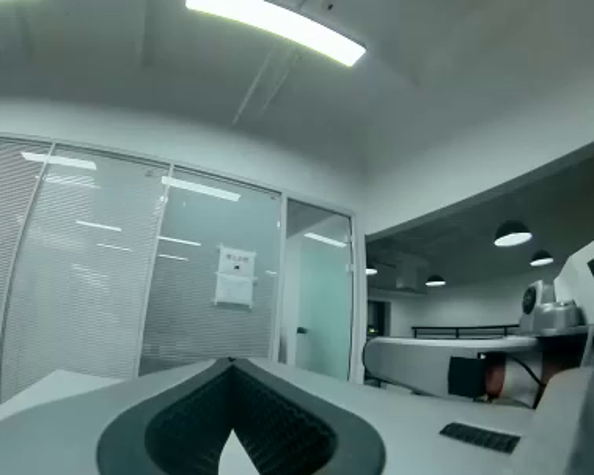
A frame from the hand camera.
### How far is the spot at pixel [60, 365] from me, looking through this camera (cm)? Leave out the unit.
102.5

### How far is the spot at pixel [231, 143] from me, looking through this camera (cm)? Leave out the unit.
236.8

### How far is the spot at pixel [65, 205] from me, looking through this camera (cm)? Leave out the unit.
132.1

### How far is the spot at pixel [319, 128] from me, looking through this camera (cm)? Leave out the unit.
316.5

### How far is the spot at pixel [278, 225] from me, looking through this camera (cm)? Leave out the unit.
238.6

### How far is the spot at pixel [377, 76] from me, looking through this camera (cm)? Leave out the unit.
270.1

